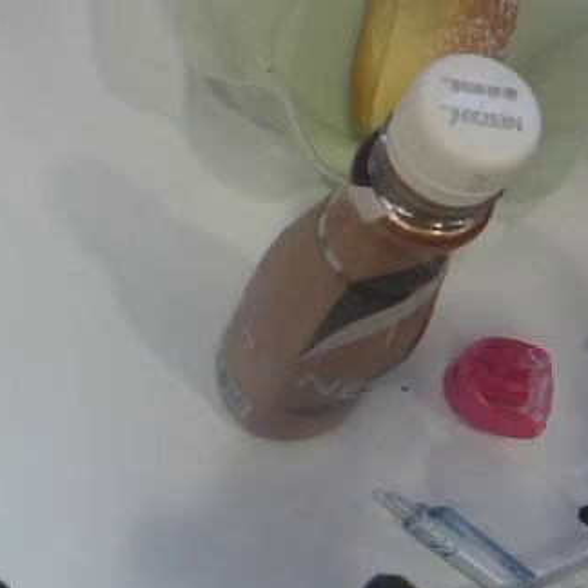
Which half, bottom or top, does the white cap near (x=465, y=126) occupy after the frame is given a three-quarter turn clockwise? top
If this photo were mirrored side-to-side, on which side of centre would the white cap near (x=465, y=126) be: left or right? left
